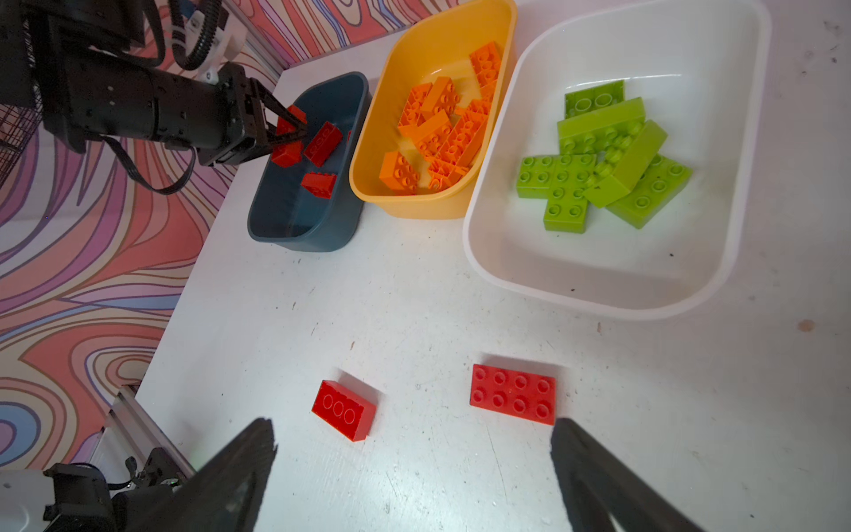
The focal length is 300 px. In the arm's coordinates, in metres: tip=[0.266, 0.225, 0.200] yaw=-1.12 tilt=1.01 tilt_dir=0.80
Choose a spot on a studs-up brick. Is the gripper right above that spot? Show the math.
Studs-up brick: pixel (513, 393)
Spot straight below the gripper: (516, 422)
Gap right in the image ≈ 0.004 m
Gap up in the image ≈ 0.020 m
Image right, in the arm's axes = (cos(yaw), sin(yaw)) = (cos(-1.12), sin(-1.12)) = (0.436, -0.900)
Image up, in the arm's axes = (-sin(yaw), cos(yaw)) = (0.900, 0.436)
Move = gap right * image right + gap up * image up = 0.004 * (0.436, -0.900) + 0.020 * (0.900, 0.436) = (0.020, 0.005) m
Goal = tip + move = (0.266, 0.225) + (0.020, 0.005) = (0.286, 0.230) m
Distance to move = sqrt(0.020^2 + 0.005^2) = 0.021 m
Lined up (within 0.02 m)? 0.021 >= 0.02, so no
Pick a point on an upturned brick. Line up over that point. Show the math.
Upturned brick: pixel (345, 410)
Spot straight below the gripper: (516, 422)
Gap right in the image ≈ -0.160 m
Gap up in the image ≈ 0.012 m
Image right, in the arm's axes = (cos(yaw), sin(yaw)) = (cos(-1.12), sin(-1.12)) = (0.436, -0.900)
Image up, in the arm's axes = (-sin(yaw), cos(yaw)) = (0.900, 0.436)
Move = gap right * image right + gap up * image up = -0.160 * (0.436, -0.900) + 0.012 * (0.900, 0.436) = (-0.059, 0.149) m
Goal = tip + move = (0.266, 0.225) + (-0.059, 0.149) = (0.207, 0.374) m
Distance to move = sqrt((-0.059)^2 + 0.149^2) = 0.160 m
Lined up already (within 0.02 m)? 0.160 >= 0.02, so no
